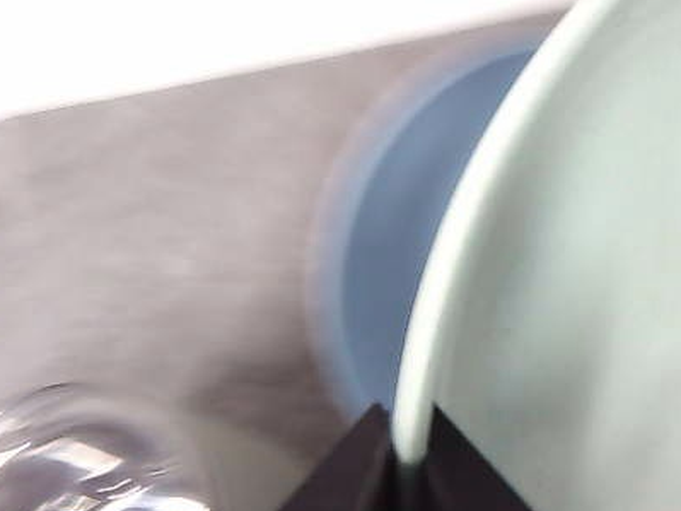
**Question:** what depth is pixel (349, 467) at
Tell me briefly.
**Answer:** It's 10.2 centimeters away.

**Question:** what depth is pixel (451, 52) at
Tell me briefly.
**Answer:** It's 56.9 centimeters away.

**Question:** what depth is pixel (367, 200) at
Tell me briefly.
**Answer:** It's 30.1 centimeters away.

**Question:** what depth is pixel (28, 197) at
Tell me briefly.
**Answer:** It's 80.0 centimeters away.

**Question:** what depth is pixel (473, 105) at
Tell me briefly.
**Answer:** It's 31.5 centimeters away.

